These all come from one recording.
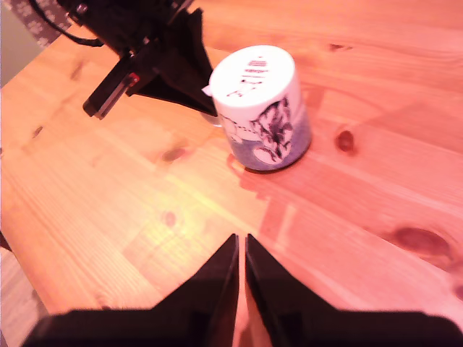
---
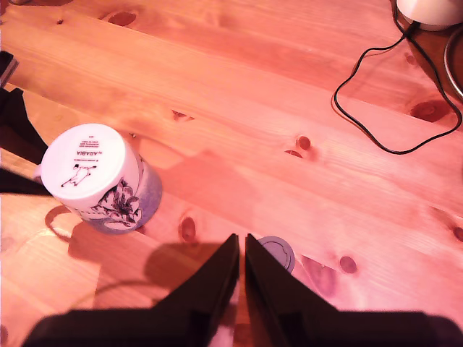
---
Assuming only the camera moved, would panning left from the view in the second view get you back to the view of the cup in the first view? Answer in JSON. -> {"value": "yes"}
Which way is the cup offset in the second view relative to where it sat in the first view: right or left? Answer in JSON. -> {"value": "left"}
